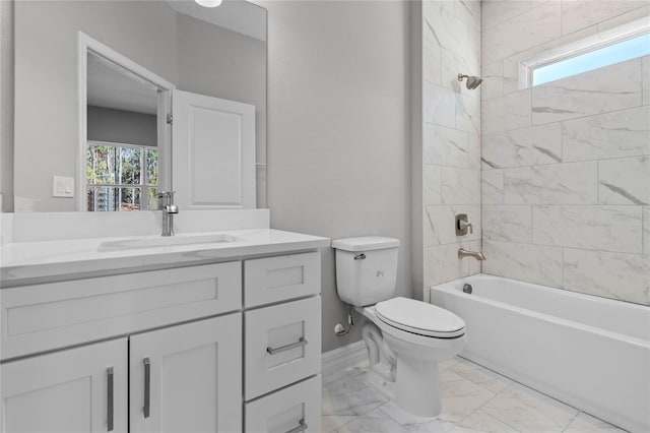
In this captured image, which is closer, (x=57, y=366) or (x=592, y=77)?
(x=57, y=366)

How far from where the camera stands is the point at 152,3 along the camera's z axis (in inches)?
53.2

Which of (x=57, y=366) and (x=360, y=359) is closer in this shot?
(x=57, y=366)

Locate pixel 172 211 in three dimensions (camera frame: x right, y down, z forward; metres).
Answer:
(-0.62, -0.02, 1.28)

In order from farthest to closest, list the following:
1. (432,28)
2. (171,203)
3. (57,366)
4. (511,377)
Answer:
(432,28)
(511,377)
(171,203)
(57,366)

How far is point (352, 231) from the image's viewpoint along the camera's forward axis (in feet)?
6.48

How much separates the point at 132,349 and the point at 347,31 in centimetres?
198

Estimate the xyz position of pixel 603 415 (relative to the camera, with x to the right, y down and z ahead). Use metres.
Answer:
(1.31, 0.94, 1.48)

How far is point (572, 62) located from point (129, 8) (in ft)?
9.01

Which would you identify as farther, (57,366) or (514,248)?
(514,248)

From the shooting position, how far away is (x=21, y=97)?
1076 mm

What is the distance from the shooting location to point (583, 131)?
209 centimetres

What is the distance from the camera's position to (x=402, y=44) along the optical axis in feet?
7.34

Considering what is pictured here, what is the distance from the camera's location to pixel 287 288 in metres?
1.07

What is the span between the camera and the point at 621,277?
6.47 feet

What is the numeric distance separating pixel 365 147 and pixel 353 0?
916mm

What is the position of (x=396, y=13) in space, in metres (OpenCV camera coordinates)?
(0.50, -1.42, 2.19)

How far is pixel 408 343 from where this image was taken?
4.72 feet

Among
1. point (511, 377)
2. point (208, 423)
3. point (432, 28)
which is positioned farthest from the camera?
point (432, 28)

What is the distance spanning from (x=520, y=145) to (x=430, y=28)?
112 cm

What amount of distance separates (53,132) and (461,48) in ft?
8.81

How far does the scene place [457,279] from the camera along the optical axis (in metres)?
2.46

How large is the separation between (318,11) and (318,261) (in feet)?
4.92
